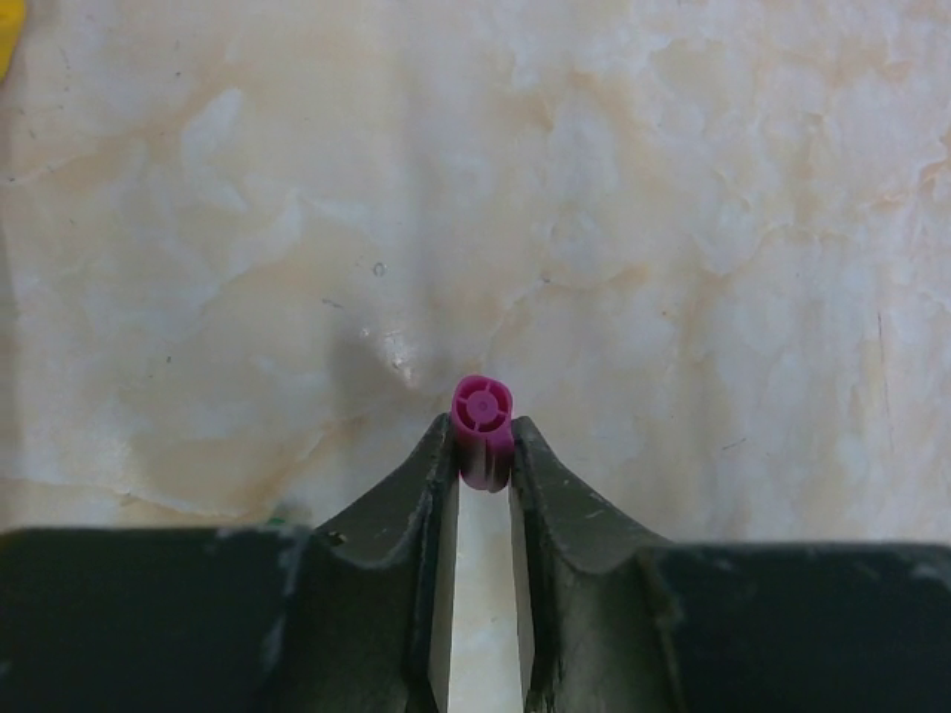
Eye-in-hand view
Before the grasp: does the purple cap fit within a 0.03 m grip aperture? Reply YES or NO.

YES

